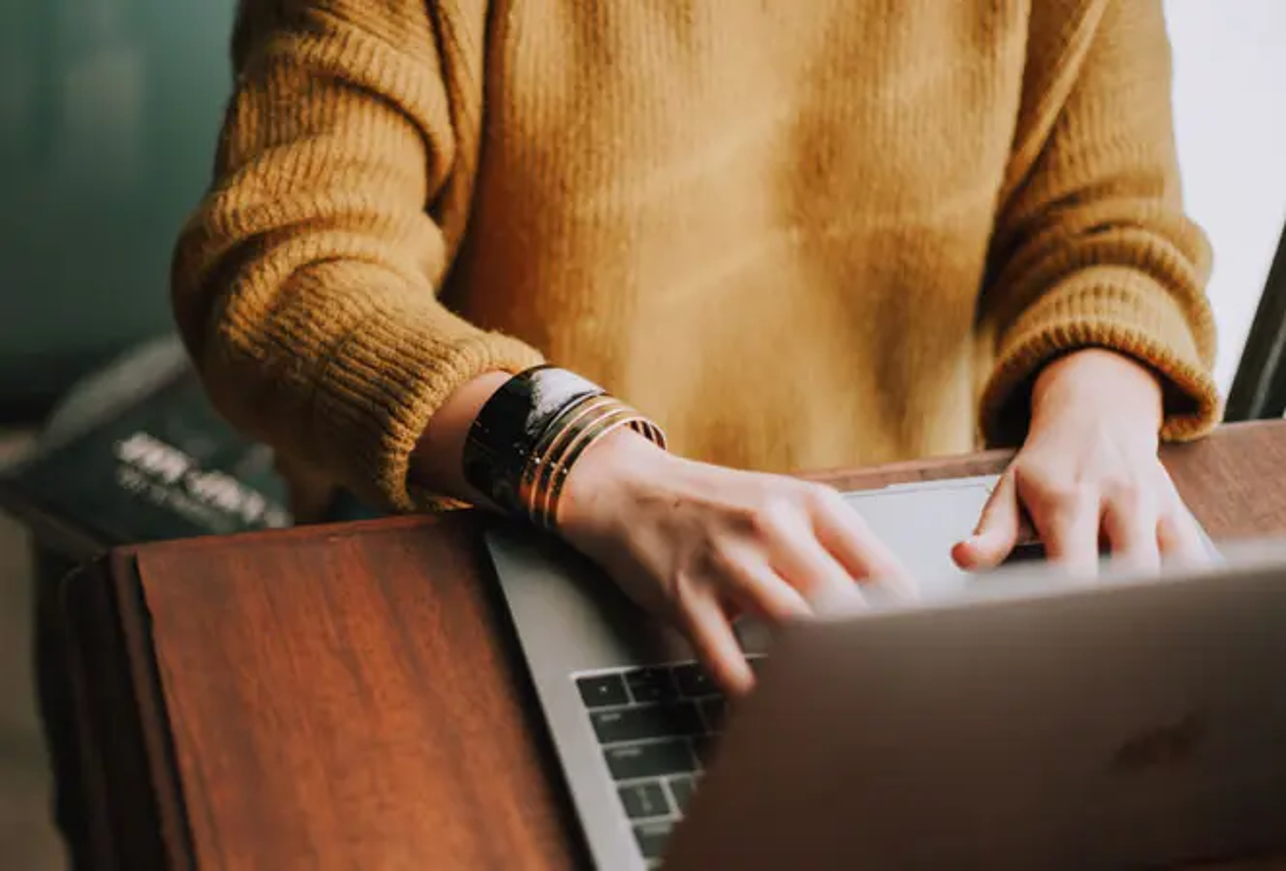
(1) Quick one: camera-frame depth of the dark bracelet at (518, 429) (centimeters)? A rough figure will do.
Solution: Seen from the camera, the dark bracelet at (518, 429) lies at a depth of 89 cm.
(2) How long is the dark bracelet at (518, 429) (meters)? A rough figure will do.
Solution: The actual length of the dark bracelet at (518, 429) is close to 0.06 m.
